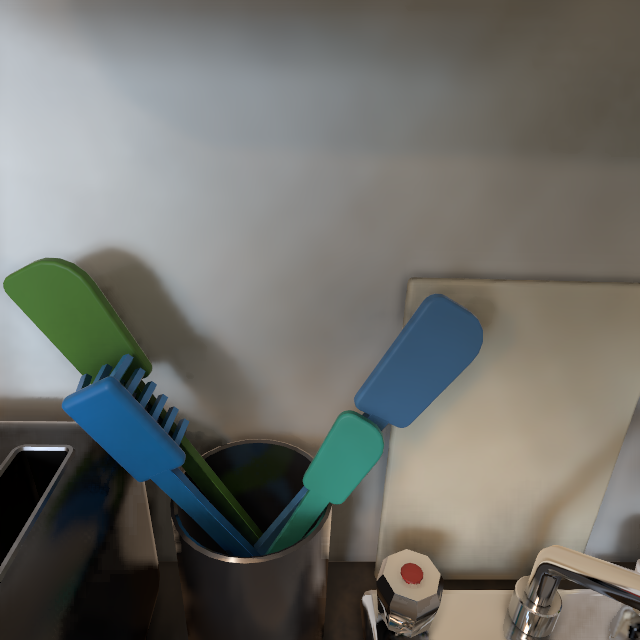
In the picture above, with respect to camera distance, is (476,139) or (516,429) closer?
(476,139)

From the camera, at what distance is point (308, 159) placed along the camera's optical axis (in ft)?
0.92

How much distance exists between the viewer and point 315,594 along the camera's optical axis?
0.32 metres

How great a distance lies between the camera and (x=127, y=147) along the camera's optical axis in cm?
27.5

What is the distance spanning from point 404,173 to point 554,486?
10.30 inches

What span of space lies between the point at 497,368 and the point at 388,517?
0.15m

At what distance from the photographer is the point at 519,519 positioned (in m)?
0.39

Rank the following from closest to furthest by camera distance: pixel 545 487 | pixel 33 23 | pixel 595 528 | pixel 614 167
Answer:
pixel 33 23, pixel 614 167, pixel 545 487, pixel 595 528

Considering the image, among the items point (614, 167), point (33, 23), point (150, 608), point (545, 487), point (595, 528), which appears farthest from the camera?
point (595, 528)

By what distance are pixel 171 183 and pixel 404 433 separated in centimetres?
22.3

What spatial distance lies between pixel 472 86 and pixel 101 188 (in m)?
0.21

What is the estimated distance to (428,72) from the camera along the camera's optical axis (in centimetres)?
26.2

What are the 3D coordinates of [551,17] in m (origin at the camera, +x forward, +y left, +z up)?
(0.252, -0.115, 0.151)

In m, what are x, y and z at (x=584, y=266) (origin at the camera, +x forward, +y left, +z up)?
(0.314, -0.164, 0.033)

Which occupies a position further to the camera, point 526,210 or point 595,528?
point 595,528

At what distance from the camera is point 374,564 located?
0.43 m

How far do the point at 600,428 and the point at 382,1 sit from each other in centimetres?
30.7

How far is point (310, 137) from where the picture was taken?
275mm

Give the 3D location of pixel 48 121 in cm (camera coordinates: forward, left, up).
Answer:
(26.8, 14.4, 10.5)

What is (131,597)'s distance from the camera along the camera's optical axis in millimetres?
308

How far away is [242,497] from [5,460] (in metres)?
0.16

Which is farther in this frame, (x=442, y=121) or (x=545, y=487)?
(x=545, y=487)

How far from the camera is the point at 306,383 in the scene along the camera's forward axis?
1.146 ft
